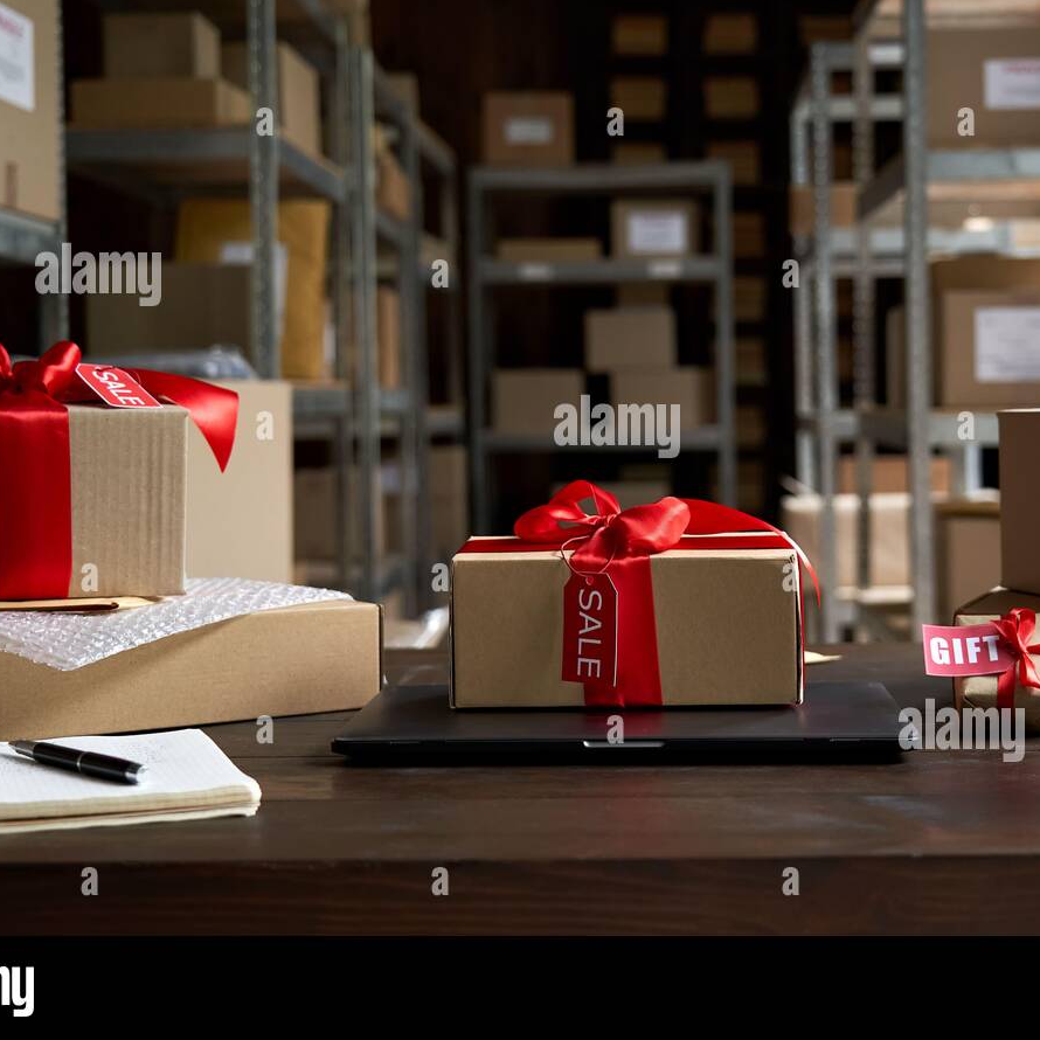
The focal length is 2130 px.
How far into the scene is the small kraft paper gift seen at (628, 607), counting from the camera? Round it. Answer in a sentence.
From where the picture was taken, the small kraft paper gift seen at (628, 607) is about 1.3 meters away.
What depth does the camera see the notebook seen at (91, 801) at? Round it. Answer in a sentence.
Along the camera's viewing axis, the notebook seen at (91, 801) is 1.2 meters out.
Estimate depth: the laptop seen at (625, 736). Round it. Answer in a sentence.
The camera sees the laptop seen at (625, 736) at a depth of 1.3 meters.
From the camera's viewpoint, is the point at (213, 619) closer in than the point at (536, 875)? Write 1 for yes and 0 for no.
0
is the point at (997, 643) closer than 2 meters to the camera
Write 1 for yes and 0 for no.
1
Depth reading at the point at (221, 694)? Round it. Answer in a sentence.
The range from the camera to the point at (221, 694) is 1.4 meters.
